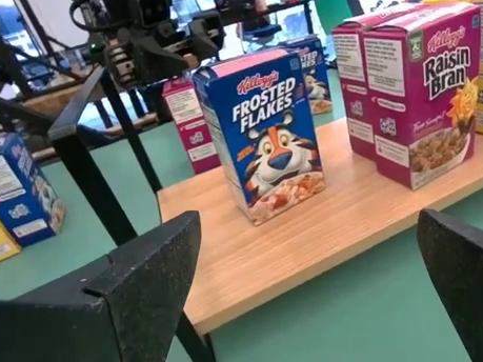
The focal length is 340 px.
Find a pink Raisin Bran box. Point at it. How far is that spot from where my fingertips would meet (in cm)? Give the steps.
Where the fingertips would meet: pixel (320, 232), depth ≈ 10.9 cm
Pink Raisin Bran box: pixel (421, 46), depth ≈ 21.6 cm
Forward = object depth − fingertip depth = 21.6 − 10.9 = 10.7 cm
Right of the fingertips ≈ 7.5 cm
Down from the fingertips ≈ -9.9 cm
Total distance = √(forward² + right² + down²) = √(10.7² + 7.5² + (-9.9)²) = 16.4 cm
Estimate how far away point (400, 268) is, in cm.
26.1
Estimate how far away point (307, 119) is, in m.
0.264
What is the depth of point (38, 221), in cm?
40.6
